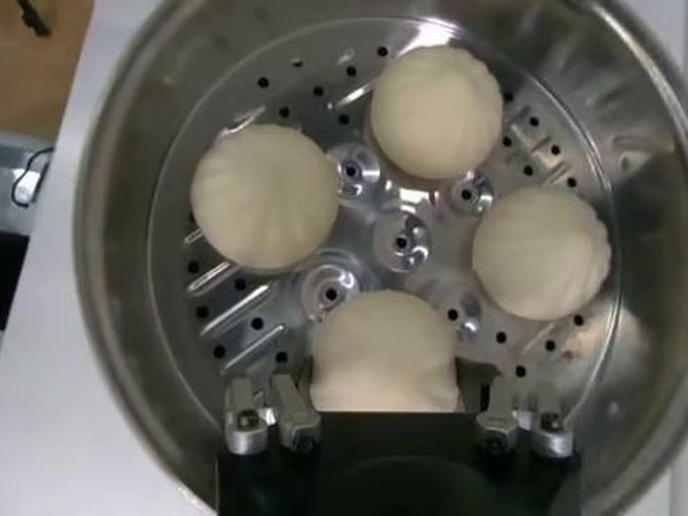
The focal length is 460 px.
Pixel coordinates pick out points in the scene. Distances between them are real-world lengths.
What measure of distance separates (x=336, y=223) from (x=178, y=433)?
13.3cm

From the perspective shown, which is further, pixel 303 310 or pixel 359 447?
pixel 303 310

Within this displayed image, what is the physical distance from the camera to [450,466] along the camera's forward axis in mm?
134

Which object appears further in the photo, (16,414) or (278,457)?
(16,414)

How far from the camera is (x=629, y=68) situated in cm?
22.6

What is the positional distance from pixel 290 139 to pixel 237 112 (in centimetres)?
5.8

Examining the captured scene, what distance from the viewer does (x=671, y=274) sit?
0.217m

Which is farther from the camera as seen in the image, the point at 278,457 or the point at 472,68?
the point at 472,68

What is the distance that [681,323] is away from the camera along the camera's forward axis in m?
0.206

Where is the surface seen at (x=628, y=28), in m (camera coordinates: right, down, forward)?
(0.140, -0.113, 0.219)

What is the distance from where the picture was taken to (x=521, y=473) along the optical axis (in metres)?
0.133

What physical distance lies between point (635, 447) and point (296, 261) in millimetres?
178

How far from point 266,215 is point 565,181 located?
0.586 ft

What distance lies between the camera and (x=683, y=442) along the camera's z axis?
7.51 inches

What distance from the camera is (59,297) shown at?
0.387 metres

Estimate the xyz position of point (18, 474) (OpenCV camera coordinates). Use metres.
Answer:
(-0.254, 0.169, 0.365)

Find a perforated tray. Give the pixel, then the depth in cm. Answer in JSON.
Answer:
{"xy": [400, 244], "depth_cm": 26.4}

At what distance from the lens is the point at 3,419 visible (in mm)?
371
